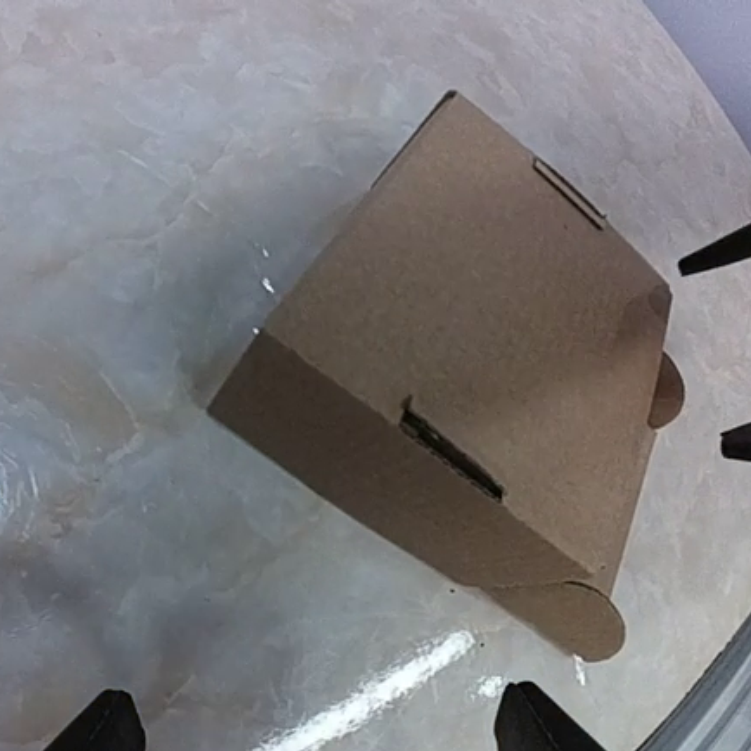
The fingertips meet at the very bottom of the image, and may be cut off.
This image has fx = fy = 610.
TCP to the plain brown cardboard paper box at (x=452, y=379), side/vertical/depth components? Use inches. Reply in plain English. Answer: Move 1.2 inches right, 1.4 inches up and 2.5 inches forward.
